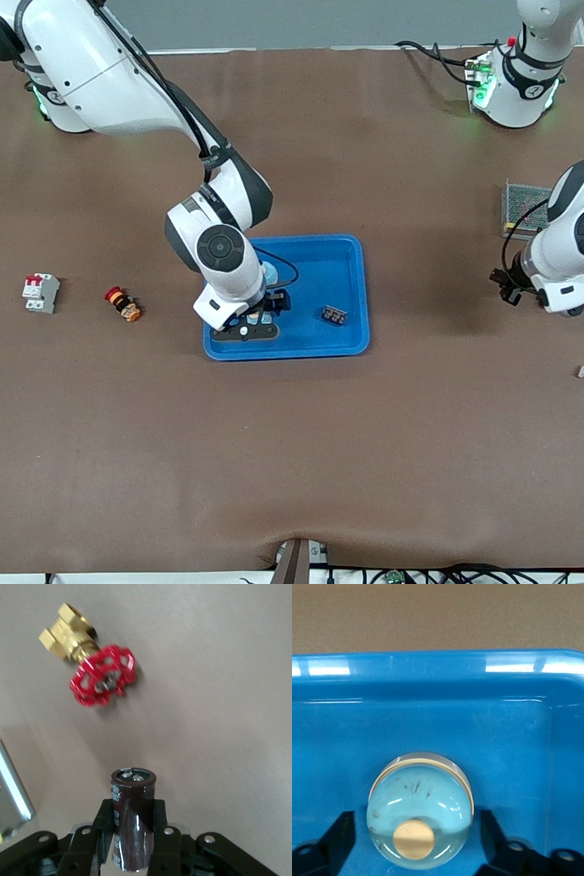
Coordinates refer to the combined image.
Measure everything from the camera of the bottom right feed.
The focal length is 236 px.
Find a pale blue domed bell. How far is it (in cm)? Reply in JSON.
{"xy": [420, 808], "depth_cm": 11.6}
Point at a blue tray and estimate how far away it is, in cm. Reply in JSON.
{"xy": [578, 736], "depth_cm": 12.4}
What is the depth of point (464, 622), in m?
0.138
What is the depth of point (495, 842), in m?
0.115
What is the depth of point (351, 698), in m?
0.145
